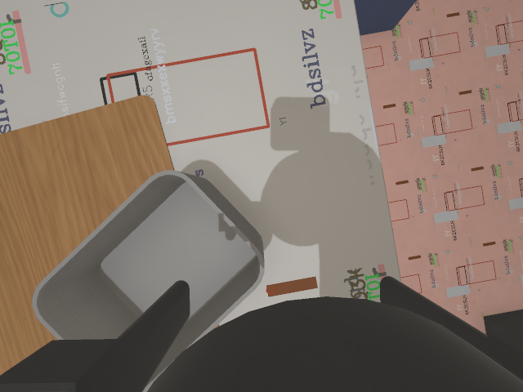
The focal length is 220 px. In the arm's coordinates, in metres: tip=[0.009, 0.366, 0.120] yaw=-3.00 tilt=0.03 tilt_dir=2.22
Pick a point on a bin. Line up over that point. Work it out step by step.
Bin: at (151, 261)
Where the gripper would land: (272, 246)
Offset right in the picture: about -0.123 m
Offset up in the picture: about -0.010 m
Picture right, in the arm's axes = (cos(yaw), sin(yaw)) = (cos(-3.00), sin(-3.00)) = (-0.990, -0.141)
Picture up, in the arm's axes = (-sin(yaw), cos(yaw)) = (0.141, -0.990)
Move = offset right * picture right + offset up * picture up = -0.123 * (-0.990, -0.141) + (-0.010) * (0.141, -0.990) = (0.120, 0.027) m
Goal = tip + move = (0.009, 0.366) + (0.120, 0.027) = (0.129, 0.393) m
Distance to move = sqrt(0.120^2 + 0.027^2) = 0.123 m
Lined up before moving (within 0.02 m)? 0.123 >= 0.02, so no
